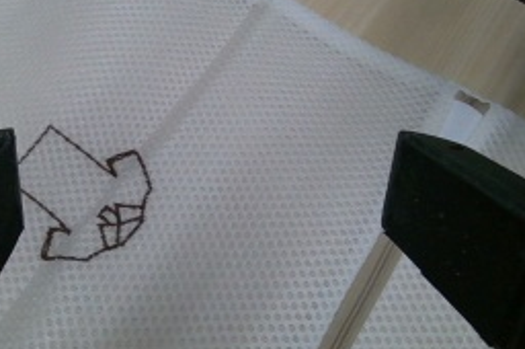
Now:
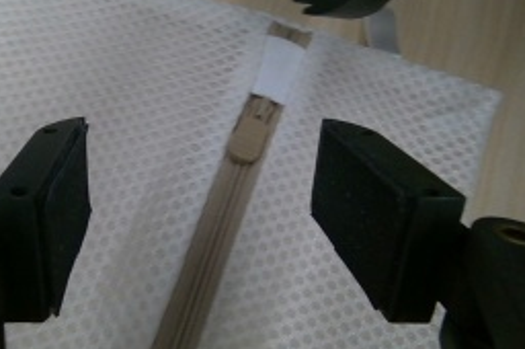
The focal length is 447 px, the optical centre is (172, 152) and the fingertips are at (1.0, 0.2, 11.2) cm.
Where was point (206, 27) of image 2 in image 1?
[407, 85]
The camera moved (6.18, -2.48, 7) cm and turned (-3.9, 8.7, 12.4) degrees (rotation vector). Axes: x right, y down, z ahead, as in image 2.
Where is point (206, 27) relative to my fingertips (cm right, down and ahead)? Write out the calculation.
Same point in image 1: (407, 85)
Lens distortion: small
Without the rotation = (407, 85) rotated by (3.9, -8.7, -12.4) degrees = (308, 19)
Disparity in x = 308 - 206 = 102 px
Pixels from centre = 308 - 172 = 136 px
Depth = (focal length * move right - pixels from centre * move ahead) / disparity = (447 * 6.18 - 136 * 7) / 102 = (2762.46 - 952) / 102 = 1810.46 / 102 = 17.7 cm
Right of the camera = (x - centre x) * depth / focal length = (206 - 172) * 17.7 / 447 = 1.3 cm
Down from the camera = (y - centre y) * depth / focal length = (27 - 152) * 17.7 / 447 = -4.9 cm
From the fingertips = (right, down, depth) - fingertips = (1.3, -4.9, 17.7) - (1.0, 0.2, 11.2) = (0.3, -5.1, 6.5) cm
Between the fingers? no
